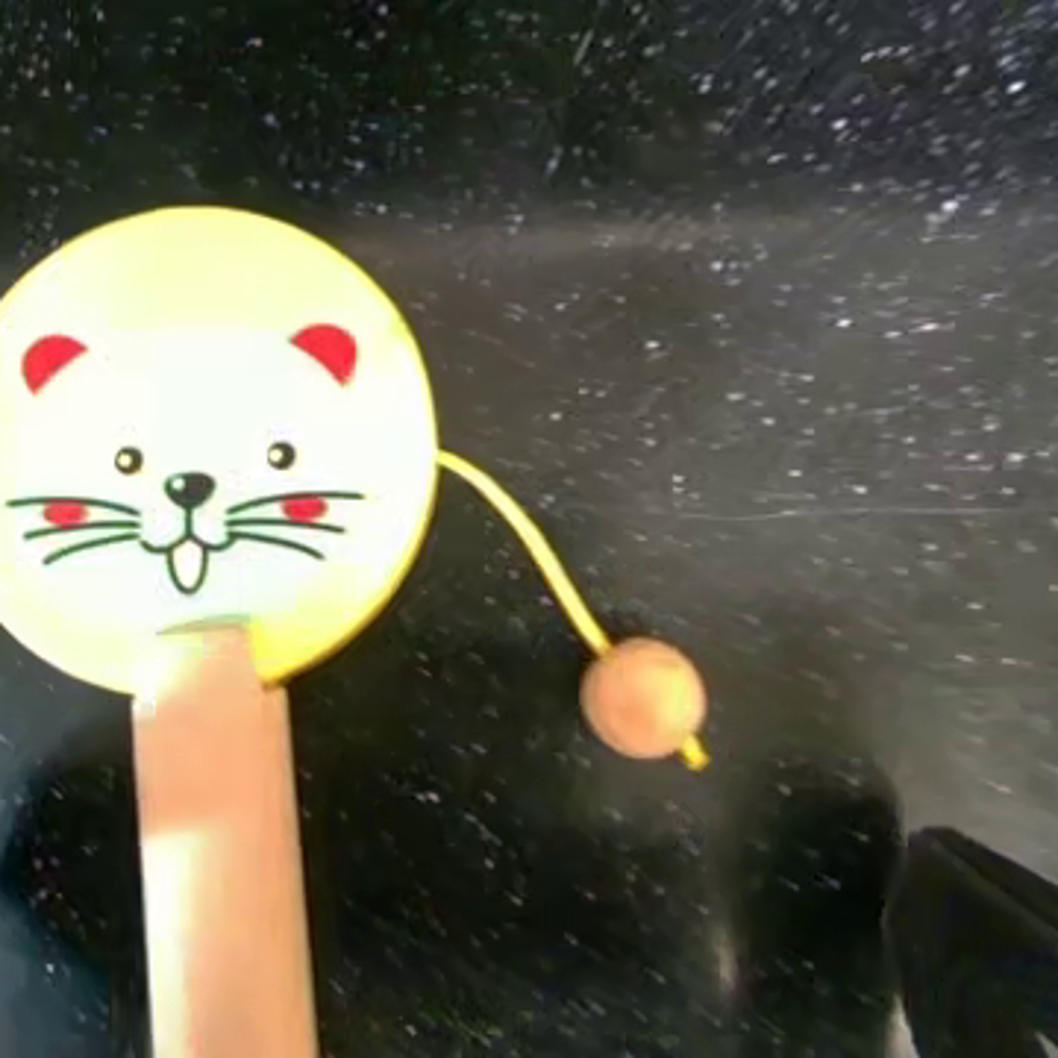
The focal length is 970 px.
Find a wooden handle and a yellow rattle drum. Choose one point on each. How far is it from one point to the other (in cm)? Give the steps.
Wooden handle: pixel (221, 853), depth ≈ 8.5 cm
Yellow rattle drum: pixel (195, 468), depth ≈ 9.3 cm
Offset across the image ≈ 3.5 cm
Depth offset = 9.3 − 8.5 = 0.8 cm
Straight-line distance = √(offset across the image² + depth offset²) = √(3.5² + 0.8²) = 3.6 cm
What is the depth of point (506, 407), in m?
0.108
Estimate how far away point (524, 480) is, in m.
0.107
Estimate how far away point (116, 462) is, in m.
0.092
